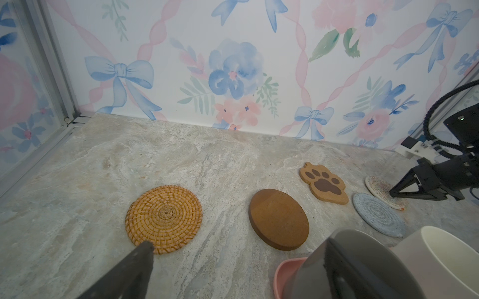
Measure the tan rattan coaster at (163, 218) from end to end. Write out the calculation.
True span ≈ 10.5 cm
Edges: (147, 191), (181, 247)
Apparent span = √((181 - 147)² + (247 - 191)²) = 66 px
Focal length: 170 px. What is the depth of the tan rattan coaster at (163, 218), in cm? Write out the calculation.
Distance from the camera = focal length · true span / apparent span = 170 · 10.5 / 66 = 27.0 cm
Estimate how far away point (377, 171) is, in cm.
53.1
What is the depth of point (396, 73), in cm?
53.8
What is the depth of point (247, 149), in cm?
44.8
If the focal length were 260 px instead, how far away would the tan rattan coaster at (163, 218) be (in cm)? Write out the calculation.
Distance from the camera = focal length · true span / apparent span = 260 · 10.5 / 66 = 41.4 cm
